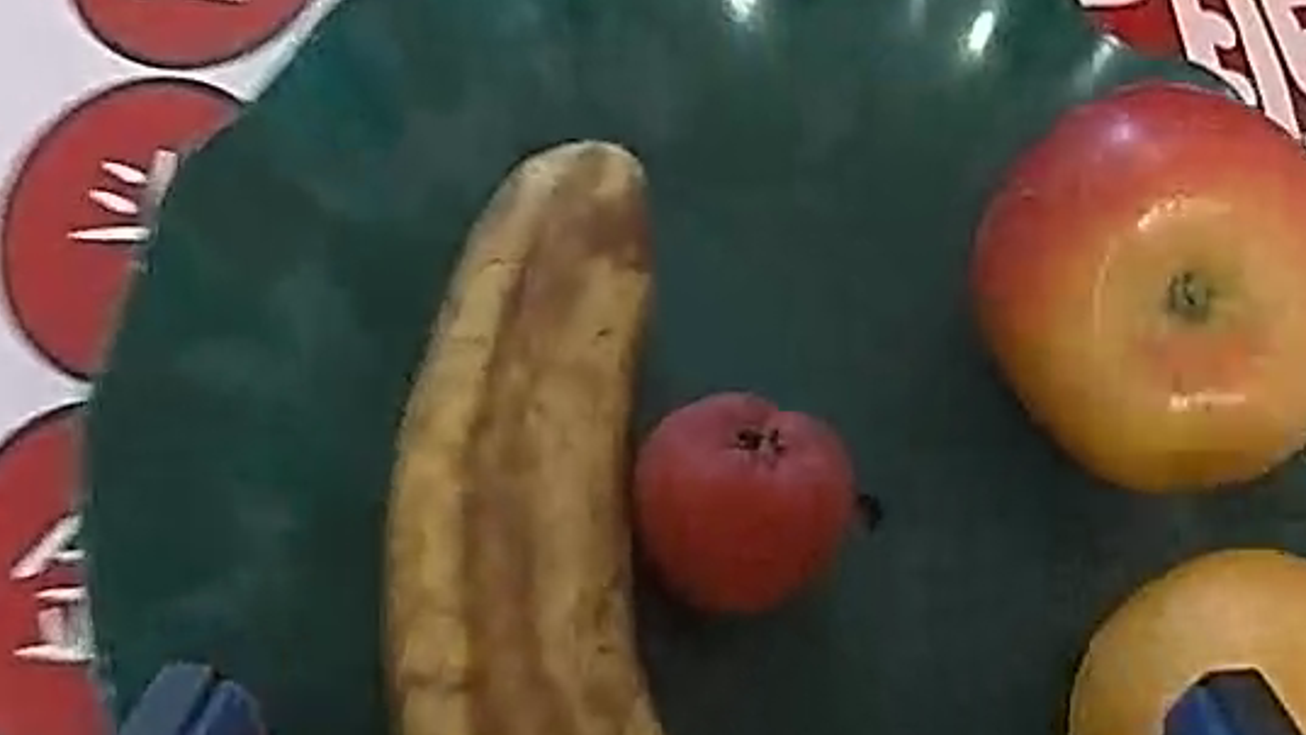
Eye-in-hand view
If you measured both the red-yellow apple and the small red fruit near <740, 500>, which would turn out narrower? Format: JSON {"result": "small red fruit"}
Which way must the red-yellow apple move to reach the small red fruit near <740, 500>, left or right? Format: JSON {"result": "left"}
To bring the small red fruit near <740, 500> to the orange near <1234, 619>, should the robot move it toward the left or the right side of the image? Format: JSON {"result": "right"}
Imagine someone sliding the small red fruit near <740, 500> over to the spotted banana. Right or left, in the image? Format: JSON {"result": "left"}
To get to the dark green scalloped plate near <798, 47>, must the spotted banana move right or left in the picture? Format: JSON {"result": "right"}
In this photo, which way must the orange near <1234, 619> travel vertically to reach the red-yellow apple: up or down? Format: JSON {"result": "up"}
